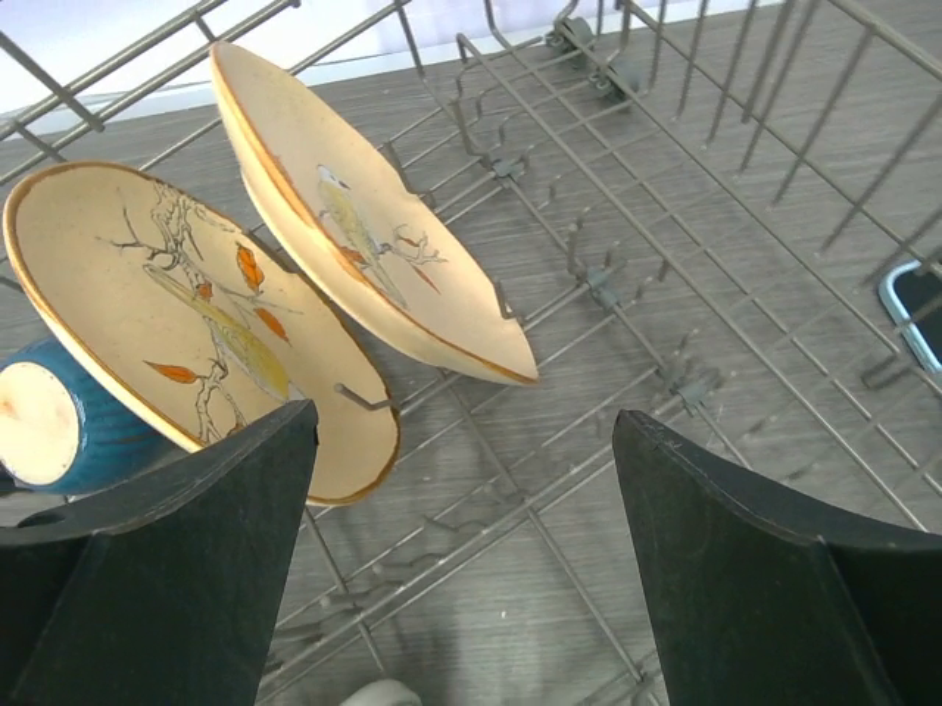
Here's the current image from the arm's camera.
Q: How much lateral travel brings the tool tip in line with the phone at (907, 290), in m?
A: 0.263 metres to the right or so.
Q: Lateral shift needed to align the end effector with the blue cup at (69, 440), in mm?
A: Should be 192 millimetres to the left.
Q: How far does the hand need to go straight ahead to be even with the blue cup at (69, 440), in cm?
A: 6.1 centimetres in the pointing direction.
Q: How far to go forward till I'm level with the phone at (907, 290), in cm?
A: 16.8 centimetres or so.
